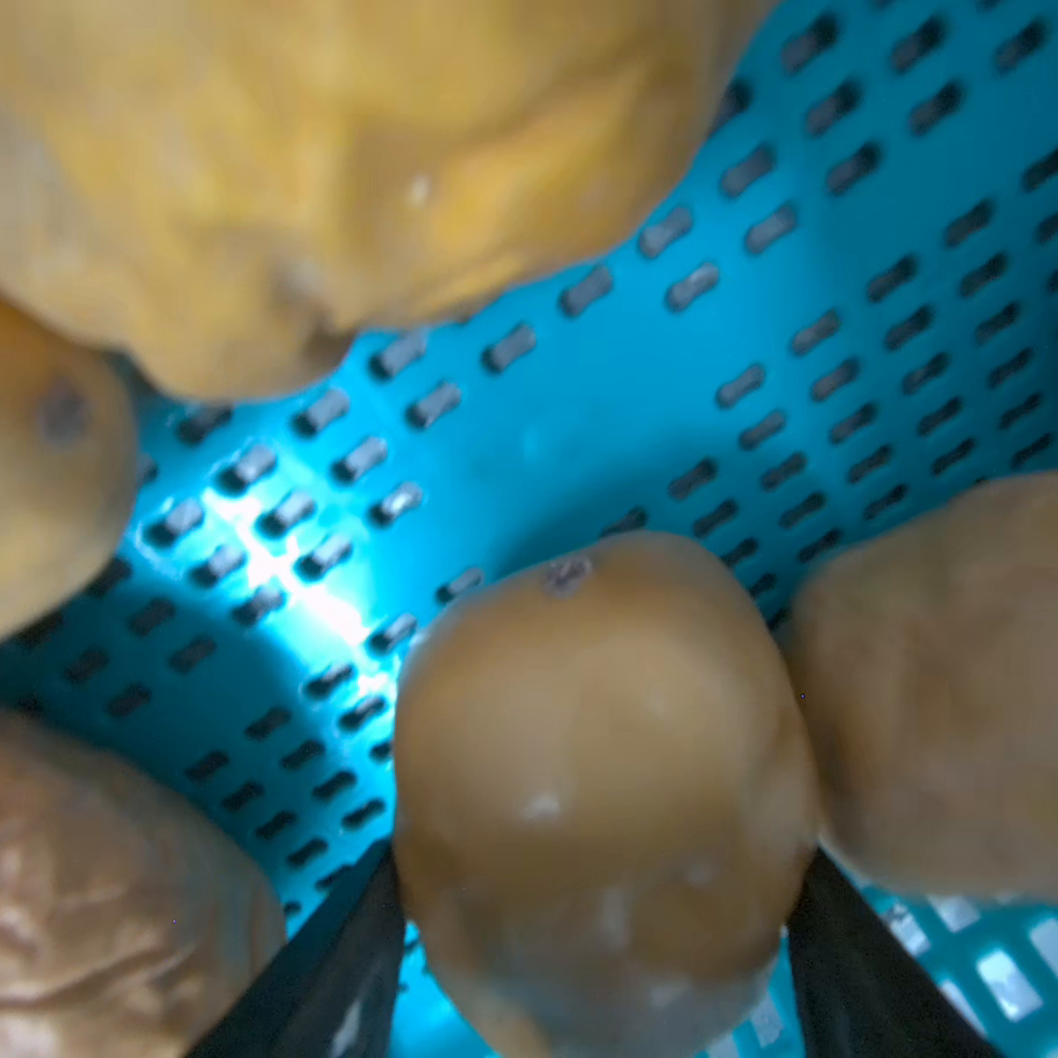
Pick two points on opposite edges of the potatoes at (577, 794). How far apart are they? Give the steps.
True size ≈ 5.6 cm
Endpoints: (397, 794), (816, 794)
Size in pixels = 816 - 397 = 419 px
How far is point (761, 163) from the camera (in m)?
0.09
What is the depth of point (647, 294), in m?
0.09
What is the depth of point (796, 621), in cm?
10.1
